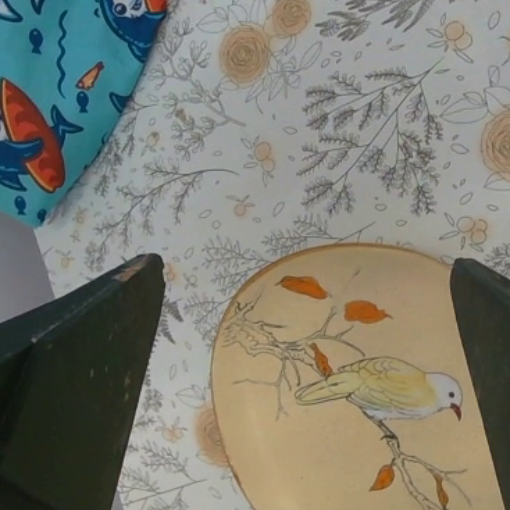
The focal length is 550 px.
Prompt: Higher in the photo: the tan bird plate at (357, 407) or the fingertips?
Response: the fingertips

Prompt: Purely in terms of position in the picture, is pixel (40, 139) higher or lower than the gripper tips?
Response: higher

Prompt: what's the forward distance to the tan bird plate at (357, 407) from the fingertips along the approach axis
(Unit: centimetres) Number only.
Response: 3.3

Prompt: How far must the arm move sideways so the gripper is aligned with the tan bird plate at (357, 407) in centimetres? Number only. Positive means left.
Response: -2.9

